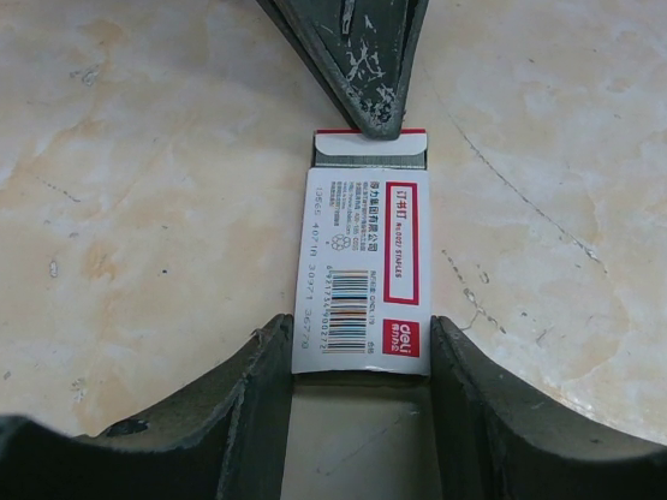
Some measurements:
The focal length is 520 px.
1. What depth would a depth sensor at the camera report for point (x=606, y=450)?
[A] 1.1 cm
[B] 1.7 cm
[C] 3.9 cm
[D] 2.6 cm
[C] 3.9 cm
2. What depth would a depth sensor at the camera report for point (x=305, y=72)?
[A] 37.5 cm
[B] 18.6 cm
[B] 18.6 cm
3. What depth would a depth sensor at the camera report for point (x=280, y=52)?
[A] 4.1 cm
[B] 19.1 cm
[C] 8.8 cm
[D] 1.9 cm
[B] 19.1 cm
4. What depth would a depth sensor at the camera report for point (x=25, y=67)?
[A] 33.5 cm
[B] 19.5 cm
[B] 19.5 cm
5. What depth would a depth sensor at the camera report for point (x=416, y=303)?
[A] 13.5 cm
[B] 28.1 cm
[A] 13.5 cm
